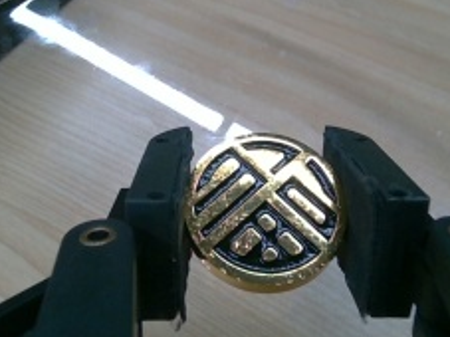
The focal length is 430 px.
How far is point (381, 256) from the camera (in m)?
0.074
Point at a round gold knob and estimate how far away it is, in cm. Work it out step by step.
Position in the image: (264, 217)
Opposite edges: (264, 135), (264, 290)
Span in the image = 290 - 135 = 155 px
Real span ≈ 3.2 cm
Depth = focal length · real span / span in the image = 430 · 3.2 / 155 = 8.9 cm
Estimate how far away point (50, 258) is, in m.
0.157
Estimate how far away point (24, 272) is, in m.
0.155
